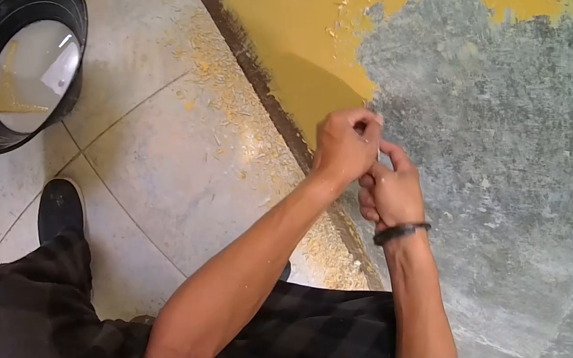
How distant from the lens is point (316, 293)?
49.9cm

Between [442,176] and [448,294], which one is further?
[448,294]

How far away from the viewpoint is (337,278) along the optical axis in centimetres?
80.4

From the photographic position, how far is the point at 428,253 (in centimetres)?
26.0

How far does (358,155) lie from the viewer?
0.31 meters

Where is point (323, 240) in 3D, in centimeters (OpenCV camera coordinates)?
(10.2, 17.0, 76.1)

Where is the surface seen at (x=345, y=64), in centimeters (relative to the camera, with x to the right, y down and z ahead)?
(8.1, -16.3, 36.6)

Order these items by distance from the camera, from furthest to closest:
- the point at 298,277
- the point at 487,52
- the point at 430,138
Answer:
1. the point at 298,277
2. the point at 430,138
3. the point at 487,52

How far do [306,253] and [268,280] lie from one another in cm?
47.1

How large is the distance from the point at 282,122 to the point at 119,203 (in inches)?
15.19

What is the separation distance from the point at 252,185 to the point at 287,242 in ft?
1.18

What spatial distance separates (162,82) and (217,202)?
0.912ft

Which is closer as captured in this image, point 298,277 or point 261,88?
point 261,88

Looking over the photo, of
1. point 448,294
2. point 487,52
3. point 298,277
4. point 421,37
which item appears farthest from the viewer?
point 298,277

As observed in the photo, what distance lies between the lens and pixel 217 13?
19.51 inches

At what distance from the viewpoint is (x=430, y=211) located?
16.72 inches

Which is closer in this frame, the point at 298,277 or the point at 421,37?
the point at 421,37

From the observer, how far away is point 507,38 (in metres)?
0.17

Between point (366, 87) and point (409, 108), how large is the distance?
0.07m

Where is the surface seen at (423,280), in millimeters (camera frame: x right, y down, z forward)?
(147, 109, 261)

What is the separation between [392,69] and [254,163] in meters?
0.39

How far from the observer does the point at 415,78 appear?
293 mm

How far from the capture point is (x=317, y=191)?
292mm
